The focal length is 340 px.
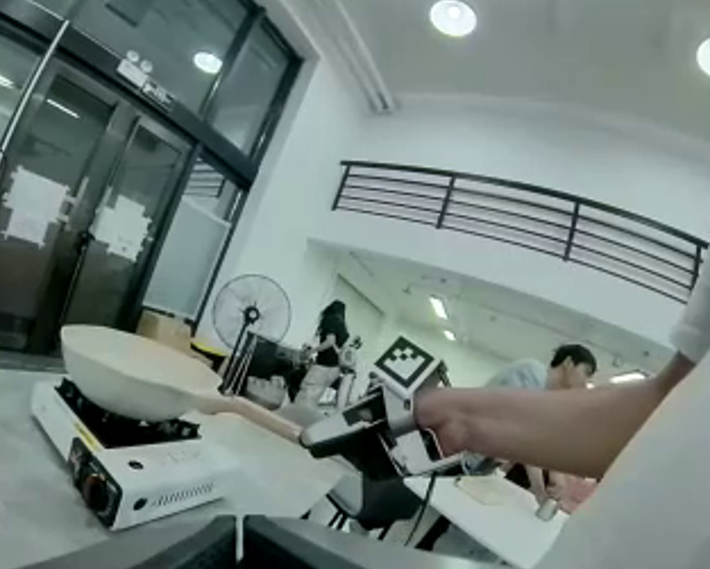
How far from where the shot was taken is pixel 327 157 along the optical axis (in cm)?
495.0

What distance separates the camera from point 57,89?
6.414 ft

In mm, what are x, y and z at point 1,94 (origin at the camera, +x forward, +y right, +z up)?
(1585, -2397, 1632)

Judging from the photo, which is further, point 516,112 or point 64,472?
point 516,112

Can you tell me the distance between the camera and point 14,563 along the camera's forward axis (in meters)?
0.156

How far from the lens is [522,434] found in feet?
1.213

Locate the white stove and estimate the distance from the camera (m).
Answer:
[146, 470], 0.352 m

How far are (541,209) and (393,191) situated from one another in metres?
1.845

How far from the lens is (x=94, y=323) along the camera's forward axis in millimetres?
2571

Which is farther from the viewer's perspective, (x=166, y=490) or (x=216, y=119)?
(x=216, y=119)

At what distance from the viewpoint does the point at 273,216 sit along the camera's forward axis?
4.200 metres

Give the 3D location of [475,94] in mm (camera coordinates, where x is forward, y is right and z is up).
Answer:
(4717, 1720, 2579)

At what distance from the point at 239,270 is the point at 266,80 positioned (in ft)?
8.222

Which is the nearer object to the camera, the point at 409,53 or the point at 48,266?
the point at 48,266

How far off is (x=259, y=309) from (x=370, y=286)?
324.2 centimetres

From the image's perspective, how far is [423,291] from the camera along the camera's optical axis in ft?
18.683

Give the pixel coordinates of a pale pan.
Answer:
(132, 372)

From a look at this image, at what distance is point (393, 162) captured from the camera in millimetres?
5026

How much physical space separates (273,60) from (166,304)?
3438 mm
